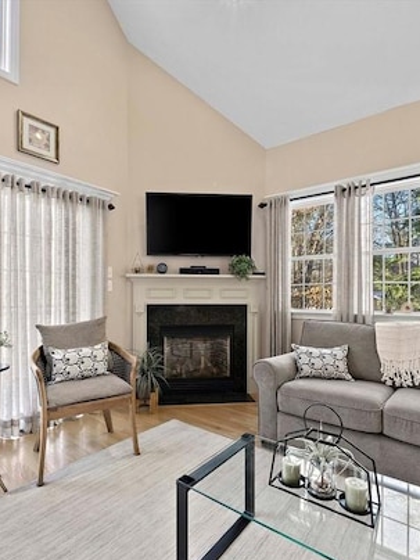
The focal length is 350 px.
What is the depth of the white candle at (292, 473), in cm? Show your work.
Edge pixels: (291, 455), (291, 487)
True span ~ 14.5 cm
Span in the image = 487 - 455 = 32 px
Depth = focal length * true span / span in the image = 350 * 14.5 / 32 = 158.6 cm
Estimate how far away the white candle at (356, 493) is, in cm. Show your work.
Edge pixels: (356, 477), (356, 513)
True span ~ 14.8 cm
Span in the image = 513 - 477 = 36 px
Depth = focal length * true span / span in the image = 350 * 14.8 / 36 = 143.9 cm
